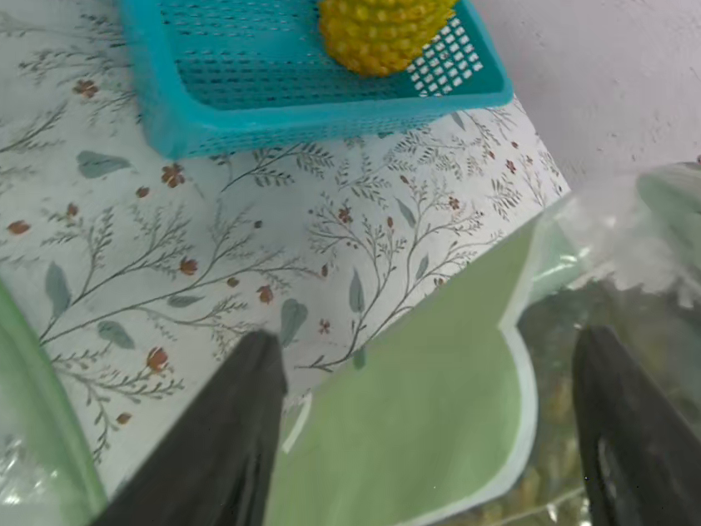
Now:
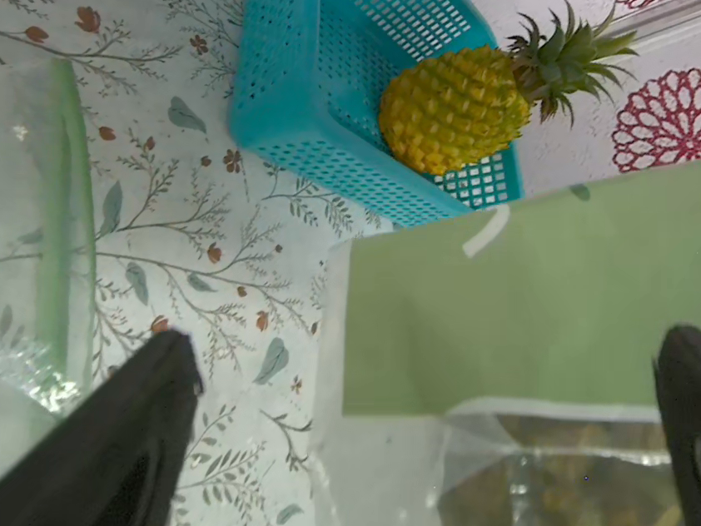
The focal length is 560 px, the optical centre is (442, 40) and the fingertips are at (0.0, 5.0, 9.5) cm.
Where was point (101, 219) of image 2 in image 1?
[47, 307]
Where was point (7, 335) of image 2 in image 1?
out of view
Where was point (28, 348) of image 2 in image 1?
[22, 451]
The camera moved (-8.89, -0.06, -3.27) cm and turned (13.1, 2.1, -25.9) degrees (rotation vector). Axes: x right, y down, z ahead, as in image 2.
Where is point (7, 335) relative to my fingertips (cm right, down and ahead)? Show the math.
In image 1: out of view, so can't triangulate
Depth by eye ≈ 24.2 cm
Right of the camera ≈ -18.7 cm
Down from the camera ≈ 12.0 cm
From the fingertips = (right, down, depth) − fingertips = (-18.7, 12.0, 24.2) − (0.0, 5.0, 9.5) = (-18.7, 7.0, 14.7) cm
Between the fingers? no
